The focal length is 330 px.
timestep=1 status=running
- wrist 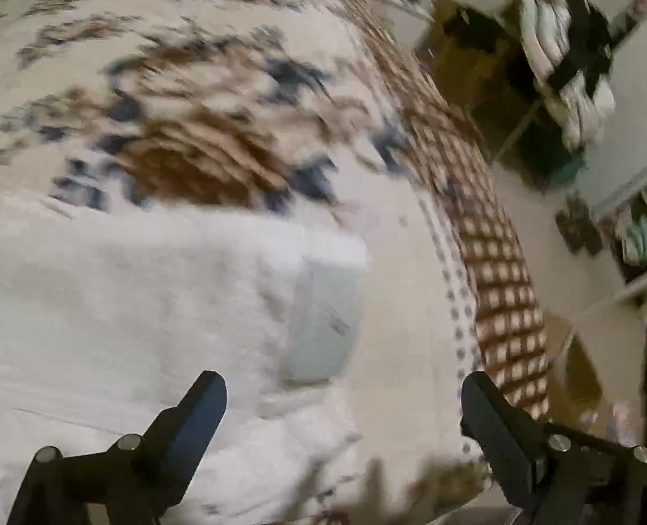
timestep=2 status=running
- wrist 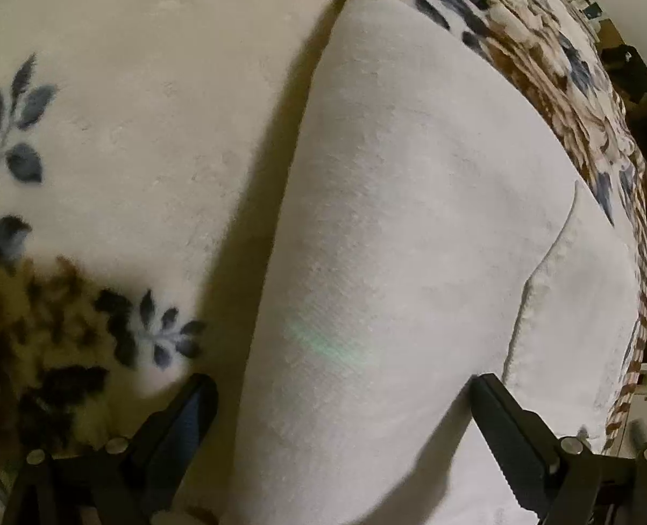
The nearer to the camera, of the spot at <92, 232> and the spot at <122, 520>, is the spot at <122, 520>.
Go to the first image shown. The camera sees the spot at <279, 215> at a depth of 0.260 meters.
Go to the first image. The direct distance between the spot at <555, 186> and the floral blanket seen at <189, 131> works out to 2.111 meters.
